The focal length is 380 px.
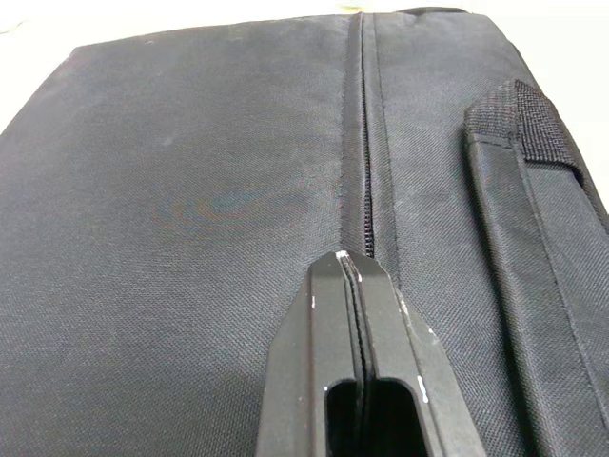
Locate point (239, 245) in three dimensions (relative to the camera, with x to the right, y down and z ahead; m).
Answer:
(-0.021, 0.006, 0.121)

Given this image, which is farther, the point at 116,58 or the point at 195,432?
the point at 116,58

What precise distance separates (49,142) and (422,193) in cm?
15.2

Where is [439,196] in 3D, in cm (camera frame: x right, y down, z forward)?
(4.2, -0.9, 11.6)

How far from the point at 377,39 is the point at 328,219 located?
123 millimetres

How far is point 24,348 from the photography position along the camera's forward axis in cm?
9.7

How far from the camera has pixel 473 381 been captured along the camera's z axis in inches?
3.29

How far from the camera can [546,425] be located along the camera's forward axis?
76 mm

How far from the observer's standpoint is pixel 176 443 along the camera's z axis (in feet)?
0.26

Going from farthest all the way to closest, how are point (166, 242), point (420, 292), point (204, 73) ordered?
point (204, 73) → point (166, 242) → point (420, 292)

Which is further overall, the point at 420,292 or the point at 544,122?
the point at 544,122

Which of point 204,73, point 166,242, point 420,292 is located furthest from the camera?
point 204,73

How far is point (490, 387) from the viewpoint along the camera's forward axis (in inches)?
3.27

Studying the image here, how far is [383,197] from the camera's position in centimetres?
11.5

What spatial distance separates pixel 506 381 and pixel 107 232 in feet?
0.39

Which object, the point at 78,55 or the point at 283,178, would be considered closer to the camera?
the point at 283,178

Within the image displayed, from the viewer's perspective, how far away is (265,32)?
8.25 inches

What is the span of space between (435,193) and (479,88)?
0.06 metres

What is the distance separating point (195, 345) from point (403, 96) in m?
0.12

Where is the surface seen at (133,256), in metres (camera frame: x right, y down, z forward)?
(-0.050, 0.009, 0.110)

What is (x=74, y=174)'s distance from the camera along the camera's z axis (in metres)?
0.14

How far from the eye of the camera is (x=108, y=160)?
0.14 metres
